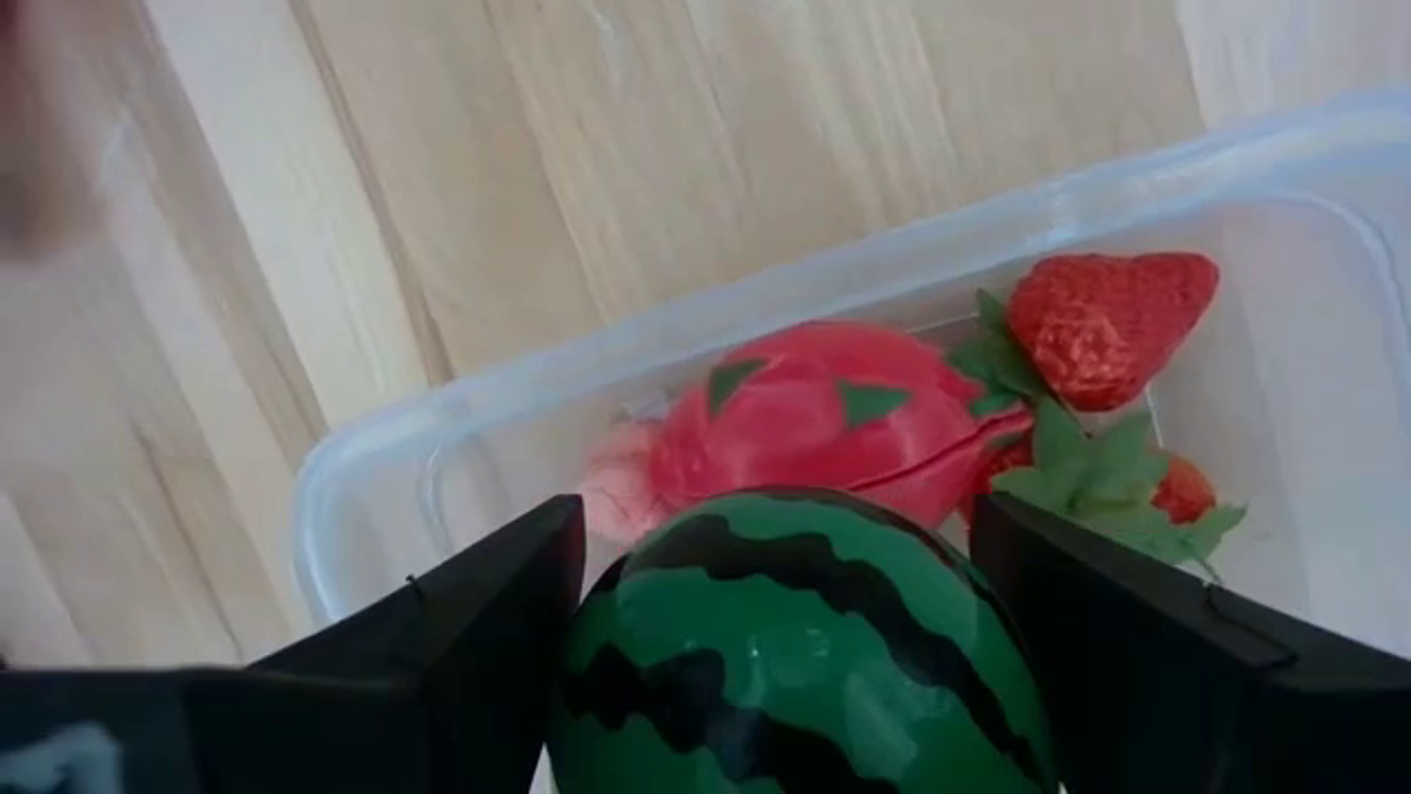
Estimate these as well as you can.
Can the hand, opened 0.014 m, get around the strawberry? Nope
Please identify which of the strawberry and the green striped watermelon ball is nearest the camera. The green striped watermelon ball
